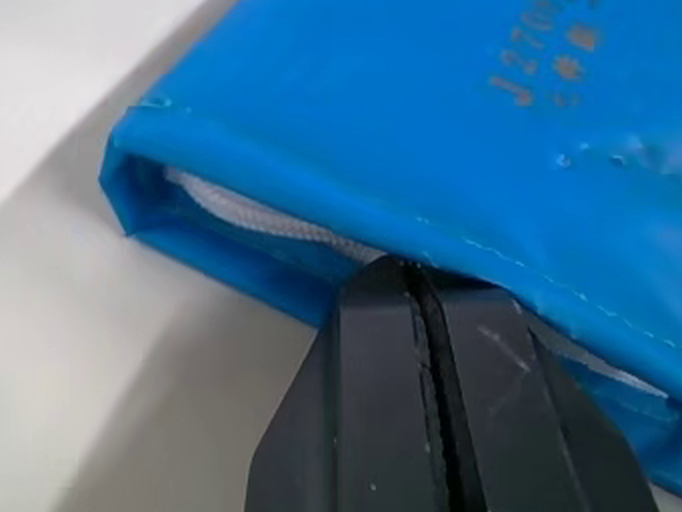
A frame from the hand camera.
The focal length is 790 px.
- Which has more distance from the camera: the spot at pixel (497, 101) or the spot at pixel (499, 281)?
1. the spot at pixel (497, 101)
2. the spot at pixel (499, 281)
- 1
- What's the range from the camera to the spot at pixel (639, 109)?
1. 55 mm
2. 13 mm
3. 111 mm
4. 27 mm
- 3
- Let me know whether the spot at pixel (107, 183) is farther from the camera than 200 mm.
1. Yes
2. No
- 2
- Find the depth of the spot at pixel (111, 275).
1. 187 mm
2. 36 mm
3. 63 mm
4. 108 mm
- 4
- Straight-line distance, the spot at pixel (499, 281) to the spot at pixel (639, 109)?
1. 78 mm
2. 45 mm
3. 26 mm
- 2
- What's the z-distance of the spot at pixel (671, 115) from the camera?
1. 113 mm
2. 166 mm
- 1
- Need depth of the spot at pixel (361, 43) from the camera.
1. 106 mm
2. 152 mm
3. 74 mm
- 1
